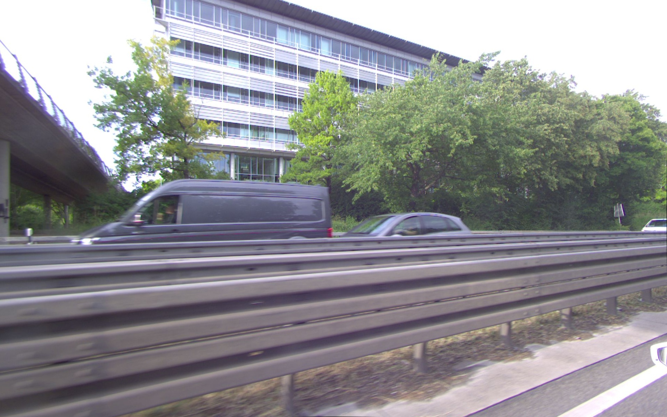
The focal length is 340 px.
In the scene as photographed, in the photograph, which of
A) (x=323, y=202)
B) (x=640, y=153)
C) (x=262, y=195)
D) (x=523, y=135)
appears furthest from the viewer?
(x=640, y=153)

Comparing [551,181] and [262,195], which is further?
[551,181]

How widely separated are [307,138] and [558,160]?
65.9 feet

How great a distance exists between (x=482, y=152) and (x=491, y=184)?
376 cm

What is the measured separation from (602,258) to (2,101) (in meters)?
16.7

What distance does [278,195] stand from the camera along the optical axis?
388 inches

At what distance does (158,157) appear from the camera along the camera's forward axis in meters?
20.2

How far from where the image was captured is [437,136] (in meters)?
18.7

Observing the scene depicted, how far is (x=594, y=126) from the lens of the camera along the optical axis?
2526cm

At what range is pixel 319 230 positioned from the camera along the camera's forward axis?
1040 cm

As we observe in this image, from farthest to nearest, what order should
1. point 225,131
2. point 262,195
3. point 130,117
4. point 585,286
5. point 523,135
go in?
1. point 225,131
2. point 523,135
3. point 130,117
4. point 262,195
5. point 585,286

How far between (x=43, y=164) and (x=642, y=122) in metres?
44.2

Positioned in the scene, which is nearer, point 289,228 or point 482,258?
point 482,258

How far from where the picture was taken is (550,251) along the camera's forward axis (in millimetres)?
4009

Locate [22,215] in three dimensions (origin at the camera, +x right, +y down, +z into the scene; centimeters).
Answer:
(-1450, 21, 1583)

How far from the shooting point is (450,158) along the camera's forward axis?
22659mm

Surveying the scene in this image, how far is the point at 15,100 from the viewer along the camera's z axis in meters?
11.5

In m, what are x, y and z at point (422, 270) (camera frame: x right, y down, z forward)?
(0.73, 0.48, 2.89)

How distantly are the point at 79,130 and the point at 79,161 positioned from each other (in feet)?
6.55

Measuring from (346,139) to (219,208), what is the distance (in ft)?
55.2

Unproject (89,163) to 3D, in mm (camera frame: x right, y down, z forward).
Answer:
(-15407, -2844, 21387)

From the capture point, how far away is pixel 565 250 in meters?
4.08

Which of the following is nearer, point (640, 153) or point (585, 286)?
point (585, 286)
